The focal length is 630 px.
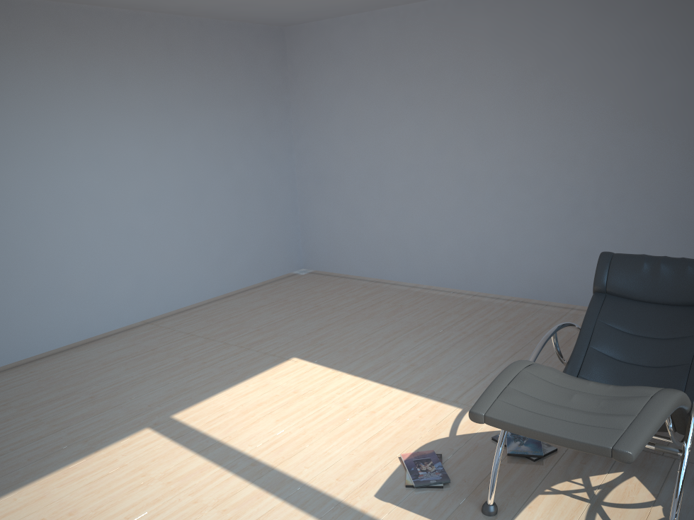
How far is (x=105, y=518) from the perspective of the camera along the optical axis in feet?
10.1

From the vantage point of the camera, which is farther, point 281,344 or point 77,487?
point 281,344

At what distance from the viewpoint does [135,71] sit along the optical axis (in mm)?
5827

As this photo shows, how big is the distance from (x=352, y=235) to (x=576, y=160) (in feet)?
8.86

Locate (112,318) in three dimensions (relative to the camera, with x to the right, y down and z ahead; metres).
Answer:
(-2.20, 0.55, 5.87)

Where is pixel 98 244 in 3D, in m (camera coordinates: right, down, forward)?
(-2.26, -0.14, 5.69)

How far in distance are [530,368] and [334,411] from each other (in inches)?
64.1

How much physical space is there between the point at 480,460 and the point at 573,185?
313cm

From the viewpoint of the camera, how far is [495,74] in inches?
232

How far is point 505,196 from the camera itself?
19.9 feet

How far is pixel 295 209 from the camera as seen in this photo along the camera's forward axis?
7.73m

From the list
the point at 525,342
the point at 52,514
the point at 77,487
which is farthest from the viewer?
the point at 525,342

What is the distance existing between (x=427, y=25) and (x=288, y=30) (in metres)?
1.86

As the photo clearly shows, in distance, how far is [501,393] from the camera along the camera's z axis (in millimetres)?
2618

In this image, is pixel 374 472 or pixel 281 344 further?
pixel 281 344

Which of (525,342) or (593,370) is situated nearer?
(593,370)

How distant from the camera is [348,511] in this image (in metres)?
3.03

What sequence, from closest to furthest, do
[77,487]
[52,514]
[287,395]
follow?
[52,514], [77,487], [287,395]

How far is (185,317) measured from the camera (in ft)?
20.7

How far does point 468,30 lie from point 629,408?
448 cm

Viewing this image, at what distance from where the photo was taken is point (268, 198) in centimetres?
735

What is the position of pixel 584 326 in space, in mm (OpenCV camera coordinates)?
(1380, 387, 3657)

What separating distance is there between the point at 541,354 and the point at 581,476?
1.70 metres
